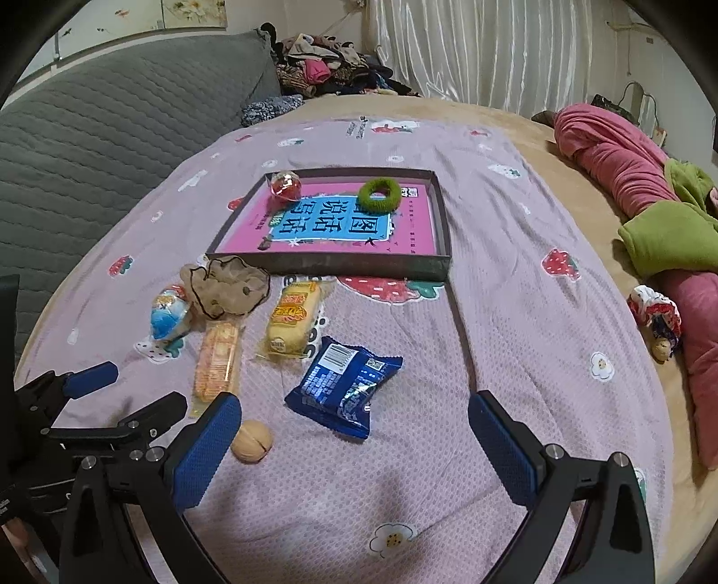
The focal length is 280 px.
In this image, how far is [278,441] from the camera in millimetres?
189

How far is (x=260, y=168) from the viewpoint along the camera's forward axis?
516 millimetres

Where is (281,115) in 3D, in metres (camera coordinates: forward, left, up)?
(1.000, 0.351, 0.921)

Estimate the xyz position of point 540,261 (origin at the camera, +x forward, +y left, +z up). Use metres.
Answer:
(0.298, -0.241, 0.068)

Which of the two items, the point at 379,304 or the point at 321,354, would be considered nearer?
the point at 321,354

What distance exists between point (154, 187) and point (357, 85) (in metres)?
1.482

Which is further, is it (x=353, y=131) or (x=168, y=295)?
(x=353, y=131)

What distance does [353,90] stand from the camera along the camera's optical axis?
133.9cm

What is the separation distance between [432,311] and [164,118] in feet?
3.367

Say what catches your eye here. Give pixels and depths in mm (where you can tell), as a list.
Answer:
- blue snack packet (345,387): 195 mm
- walnut (252,441): 171 mm
- red ball (286,185): 381 mm
- green hair ring (380,193)

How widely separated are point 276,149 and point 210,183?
7.51 inches

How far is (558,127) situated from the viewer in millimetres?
554

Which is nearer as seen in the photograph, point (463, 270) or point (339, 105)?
point (463, 270)

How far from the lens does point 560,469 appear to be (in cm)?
5.4

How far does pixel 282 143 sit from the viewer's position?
0.608 metres

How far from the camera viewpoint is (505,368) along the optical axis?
0.212m

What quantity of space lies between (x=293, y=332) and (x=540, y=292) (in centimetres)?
27.0

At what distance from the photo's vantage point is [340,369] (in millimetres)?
205
